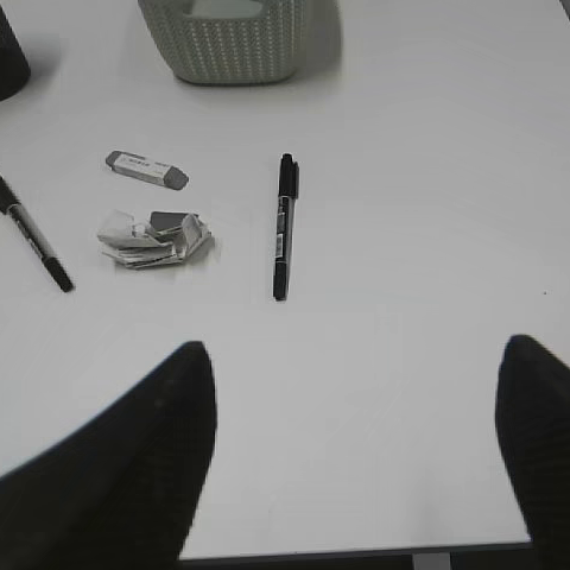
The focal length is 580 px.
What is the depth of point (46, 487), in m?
0.07
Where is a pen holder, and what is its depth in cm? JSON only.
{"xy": [214, 42], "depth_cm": 48.9}
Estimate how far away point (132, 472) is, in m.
0.08
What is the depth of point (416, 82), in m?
0.55
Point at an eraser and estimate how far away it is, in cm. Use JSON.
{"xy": [138, 166], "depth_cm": 45.6}
